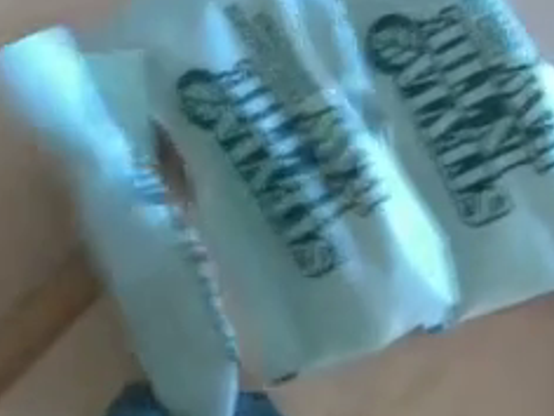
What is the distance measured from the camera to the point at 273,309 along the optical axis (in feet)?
0.31

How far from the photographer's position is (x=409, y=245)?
96mm

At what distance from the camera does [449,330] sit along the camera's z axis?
0.11 meters

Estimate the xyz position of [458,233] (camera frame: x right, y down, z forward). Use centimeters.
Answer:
(2.2, 0.4, 10.2)

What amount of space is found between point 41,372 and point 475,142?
0.205ft

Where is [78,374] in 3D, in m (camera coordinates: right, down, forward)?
(-0.025, 0.021, 0.094)

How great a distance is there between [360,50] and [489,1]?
18 mm

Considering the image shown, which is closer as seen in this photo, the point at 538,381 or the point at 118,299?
the point at 118,299

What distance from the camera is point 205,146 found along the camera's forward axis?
9.3 centimetres

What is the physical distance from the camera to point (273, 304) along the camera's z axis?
9.4cm

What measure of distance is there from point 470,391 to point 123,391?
0.154ft

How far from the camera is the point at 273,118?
0.09 m

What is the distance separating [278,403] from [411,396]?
0.060 ft

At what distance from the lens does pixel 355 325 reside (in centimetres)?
9.4

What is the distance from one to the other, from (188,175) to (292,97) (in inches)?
0.61

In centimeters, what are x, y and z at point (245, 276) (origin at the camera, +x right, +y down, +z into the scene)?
(-0.4, 0.8, 9.3)

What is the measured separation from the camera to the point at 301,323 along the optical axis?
3.70 inches

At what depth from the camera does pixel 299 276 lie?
0.09 metres

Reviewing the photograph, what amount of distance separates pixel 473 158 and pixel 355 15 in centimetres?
2.3
